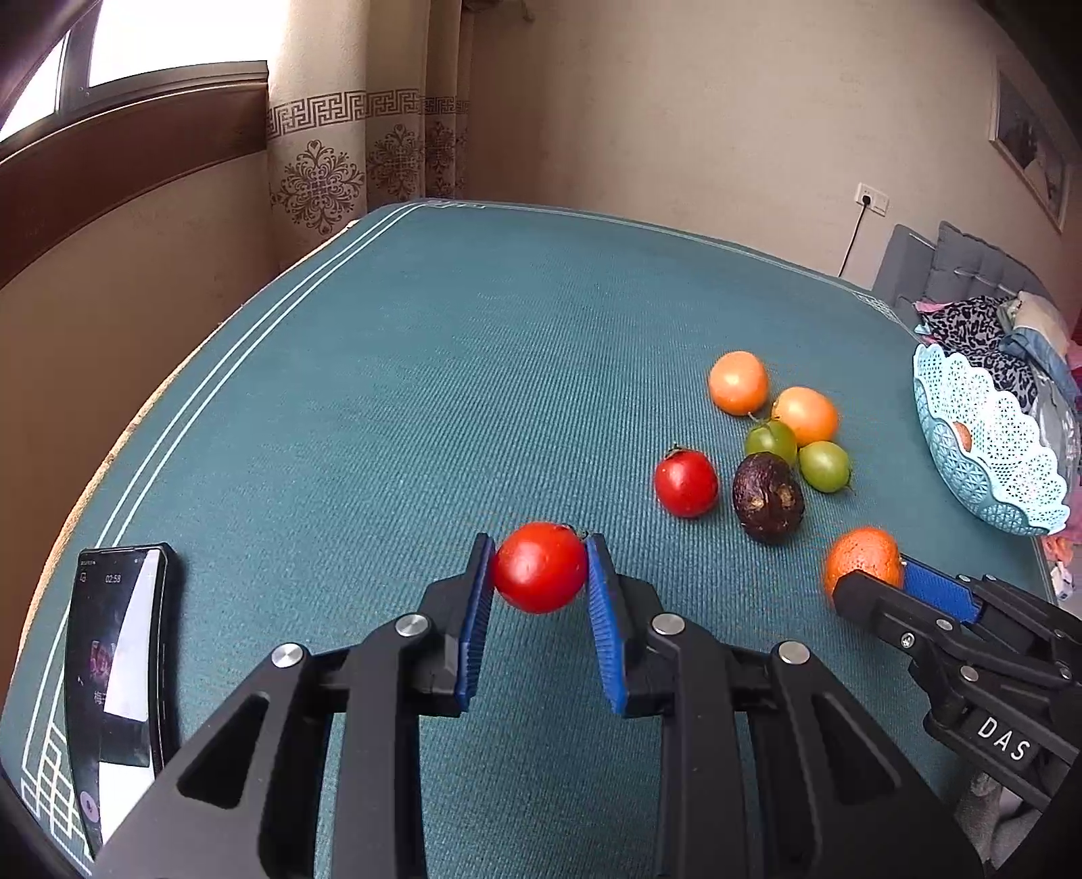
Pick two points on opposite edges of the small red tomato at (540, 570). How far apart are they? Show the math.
Actual size: about 2.6 cm
Opposite edges: (536, 612), (545, 522)
Size in pixels = sqrt((545 - 536)^2 + (612 - 522)^2) = 90 px
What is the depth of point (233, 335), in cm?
23.6
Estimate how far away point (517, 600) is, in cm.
11.2
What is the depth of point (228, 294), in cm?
43.8
